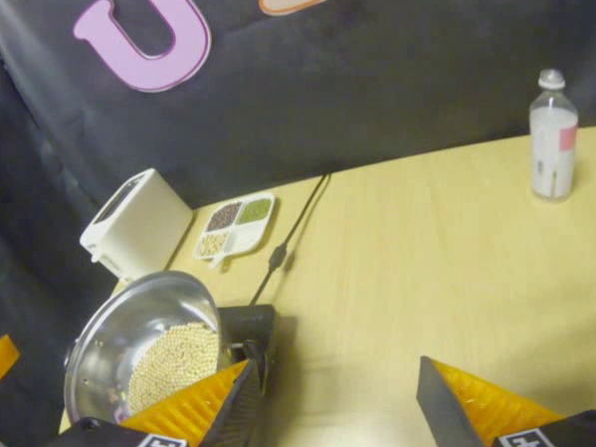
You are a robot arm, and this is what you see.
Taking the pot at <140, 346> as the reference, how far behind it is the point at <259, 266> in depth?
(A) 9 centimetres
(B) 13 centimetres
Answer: B
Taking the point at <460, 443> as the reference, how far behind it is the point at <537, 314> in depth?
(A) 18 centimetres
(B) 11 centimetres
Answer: A
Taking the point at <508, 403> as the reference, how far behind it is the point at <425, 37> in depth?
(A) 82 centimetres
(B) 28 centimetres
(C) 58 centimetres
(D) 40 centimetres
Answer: B
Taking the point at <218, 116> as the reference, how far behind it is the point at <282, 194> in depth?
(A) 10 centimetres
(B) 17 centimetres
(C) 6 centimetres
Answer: A
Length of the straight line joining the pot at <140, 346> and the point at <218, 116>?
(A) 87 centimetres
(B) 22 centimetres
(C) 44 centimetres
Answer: C
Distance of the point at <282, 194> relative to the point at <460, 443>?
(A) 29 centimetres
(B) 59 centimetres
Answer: B
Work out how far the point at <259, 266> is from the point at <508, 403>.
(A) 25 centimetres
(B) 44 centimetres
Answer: B
